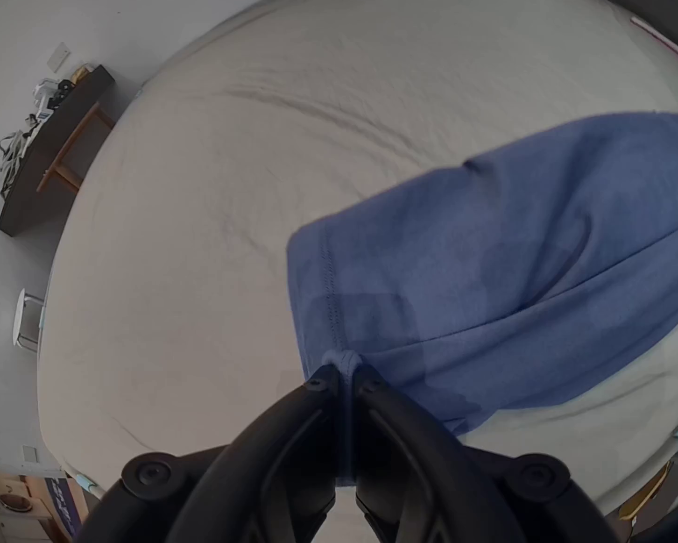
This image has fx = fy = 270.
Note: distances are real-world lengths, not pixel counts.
Query: Please give distance of the point at (272, 140) from the point at (318, 252). Reply in plain English.
Result: Around 15.2 centimeters.
Query: Is the point at (140, 240) less than 59 centimeters out from the lens?
Result: Yep
Query: the point at (141, 415) or the point at (272, 140) nearer to camera
Reply in plain English.
Result: The point at (141, 415) sits closer.
Query: Would you say the point at (354, 102) or the point at (318, 252) is farther from the camera? Reply in plain English.
Result: The point at (354, 102) is the farther one.
Query: Give me the range from the camera to the point at (252, 119). Reply in plain English.
Result: Around 26.8 centimeters.
Query: If I'm looking through this camera, how far away is the point at (485, 60)? Reply in plain English.
Result: I'd estimate 20.6 centimeters.
Query: In the actual world, the point at (485, 60) is how far from the point at (140, 240)? Reply in plain English.
Result: Straight line: 45.2 centimeters.
Query: Can you estimate how far the point at (141, 415) is from the point at (252, 119)? Reply in plain English.
Result: It comes to 33.0 centimeters.
